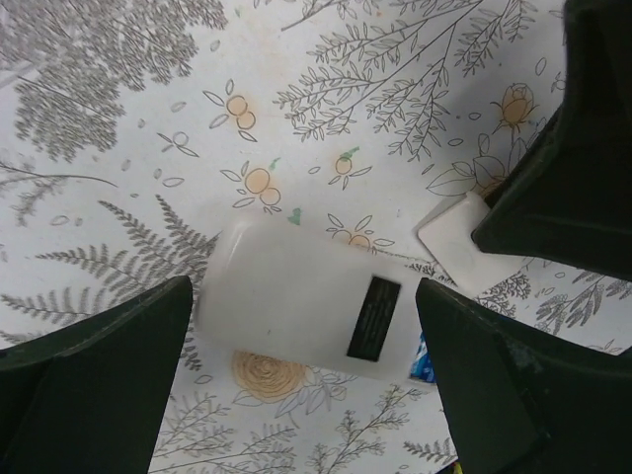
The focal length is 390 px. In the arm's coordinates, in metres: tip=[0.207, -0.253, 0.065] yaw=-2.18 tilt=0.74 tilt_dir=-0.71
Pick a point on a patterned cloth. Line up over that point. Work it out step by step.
Patterned cloth: pixel (159, 118)
Where the gripper would land: (297, 261)
Offset right in the image: about -0.065 m
Offset up in the image: about 0.070 m
Image right, in the arm's axes = (cos(yaw), sin(yaw)) = (cos(-2.18), sin(-2.18)) = (-0.572, -0.820)
Image up, in the arm's axes = (-sin(yaw), cos(yaw)) = (0.820, -0.572)
Move = offset right * image right + offset up * image up = -0.065 * (-0.572, -0.820) + 0.070 * (0.820, -0.572) = (0.095, 0.013) m
Target = tip + move = (0.207, -0.253) + (0.095, 0.013) = (0.302, -0.240) m
Length of the move = sqrt(0.095^2 + 0.013^2) = 0.096 m
Already lined up (within 0.02 m)? 0.096 >= 0.02, so no
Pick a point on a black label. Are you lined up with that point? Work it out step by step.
Black label: pixel (378, 306)
Where the gripper would land: (297, 261)
Offset right in the image: about 0.035 m
Offset up in the image: about -0.016 m
Image right, in the arm's axes = (cos(yaw), sin(yaw)) = (cos(-2.18), sin(-2.18)) = (-0.572, -0.820)
Image up, in the arm's axes = (-sin(yaw), cos(yaw)) = (0.820, -0.572)
Move = offset right * image right + offset up * image up = 0.035 * (-0.572, -0.820) + (-0.016) * (0.820, -0.572) = (-0.033, -0.020) m
Target = tip + move = (0.207, -0.253) + (-0.033, -0.020) = (0.174, -0.273) m
Length of the move = sqrt((-0.033)^2 + (-0.020)^2) = 0.039 m
Lined up (within 0.02 m)? 0.039 >= 0.02, so no
